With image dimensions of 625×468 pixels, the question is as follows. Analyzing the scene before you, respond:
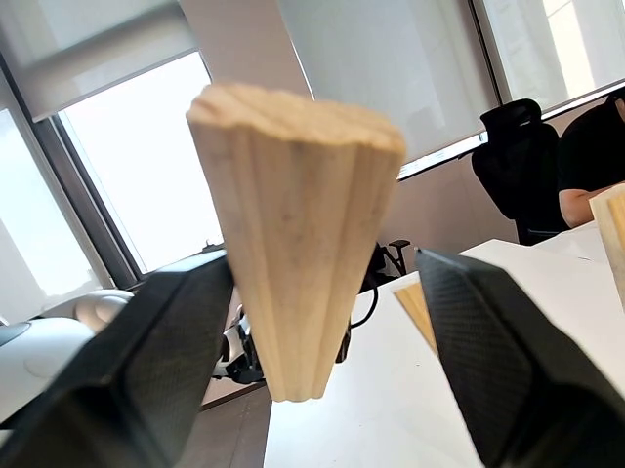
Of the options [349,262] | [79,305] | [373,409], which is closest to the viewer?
[349,262]

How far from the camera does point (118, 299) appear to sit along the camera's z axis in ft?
1.061

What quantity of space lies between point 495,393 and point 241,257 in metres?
0.067

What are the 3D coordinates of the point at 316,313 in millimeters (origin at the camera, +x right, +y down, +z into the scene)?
(0, 21, 97)

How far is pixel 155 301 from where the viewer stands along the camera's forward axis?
6.5cm

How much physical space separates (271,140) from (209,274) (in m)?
0.039

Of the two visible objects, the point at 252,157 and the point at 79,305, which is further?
the point at 79,305

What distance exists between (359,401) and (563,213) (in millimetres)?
838

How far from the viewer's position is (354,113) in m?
0.070

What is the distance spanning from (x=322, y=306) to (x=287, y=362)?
1.49 inches

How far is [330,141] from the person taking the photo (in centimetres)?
6.2

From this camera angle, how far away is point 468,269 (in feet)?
0.232

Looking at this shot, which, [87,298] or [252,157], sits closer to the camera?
[252,157]

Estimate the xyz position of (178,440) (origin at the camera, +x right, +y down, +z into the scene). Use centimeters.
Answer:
(-3.2, 4.5, 6.9)

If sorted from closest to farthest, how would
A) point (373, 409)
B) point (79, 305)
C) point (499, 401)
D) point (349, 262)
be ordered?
point (499, 401) → point (349, 262) → point (79, 305) → point (373, 409)

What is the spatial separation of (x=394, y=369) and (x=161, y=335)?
0.515 m

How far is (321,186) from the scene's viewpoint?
0.219 feet

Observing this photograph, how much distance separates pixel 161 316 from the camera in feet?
0.202

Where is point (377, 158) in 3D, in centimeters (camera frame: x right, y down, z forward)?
(1.4, -2.0, 6.6)

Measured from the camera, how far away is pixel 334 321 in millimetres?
103

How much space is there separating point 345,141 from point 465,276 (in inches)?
1.63

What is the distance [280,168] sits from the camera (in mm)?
64

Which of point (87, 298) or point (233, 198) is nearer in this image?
point (233, 198)
